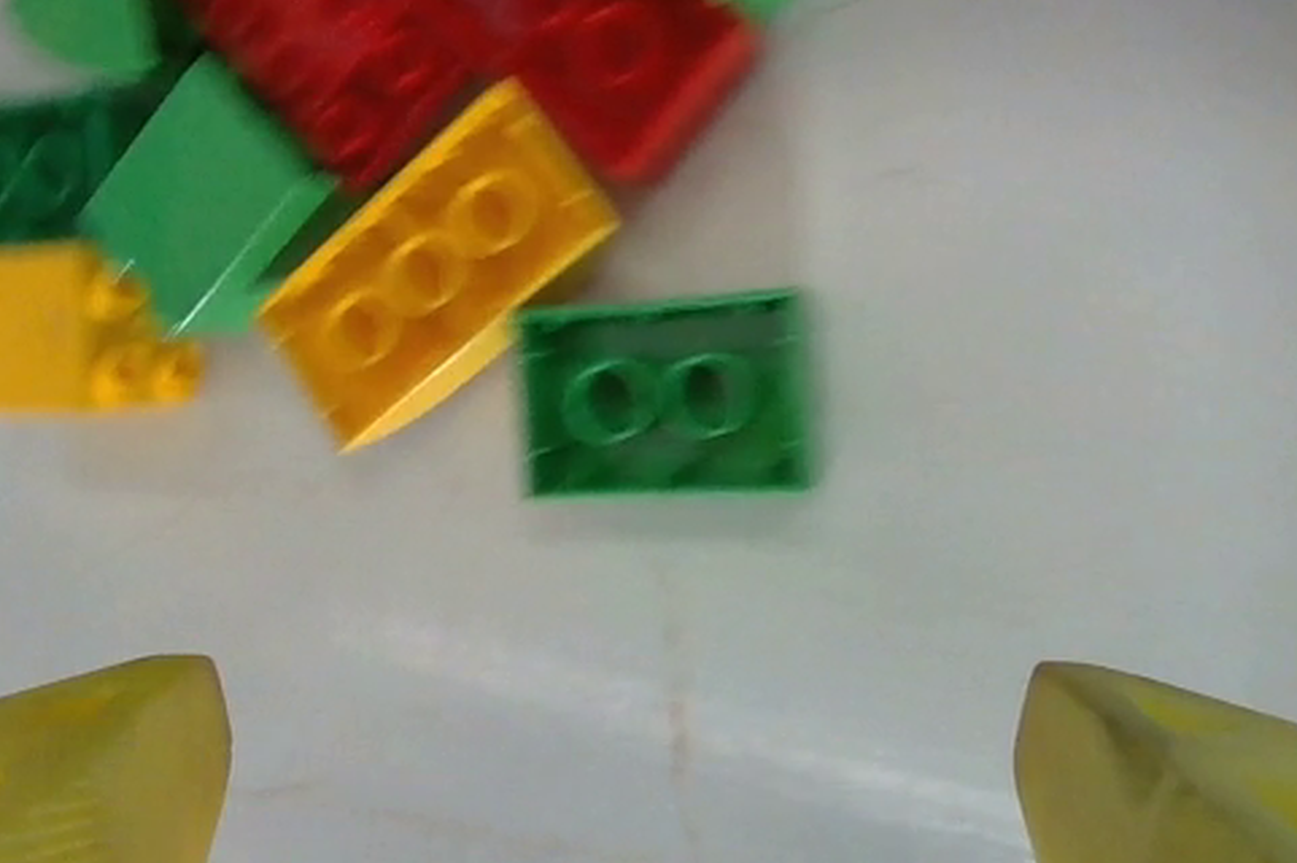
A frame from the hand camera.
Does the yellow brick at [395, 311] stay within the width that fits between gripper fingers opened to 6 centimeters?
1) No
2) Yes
2
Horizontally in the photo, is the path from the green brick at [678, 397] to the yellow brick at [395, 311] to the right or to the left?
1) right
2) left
2
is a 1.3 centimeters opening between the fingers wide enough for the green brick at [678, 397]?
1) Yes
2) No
2
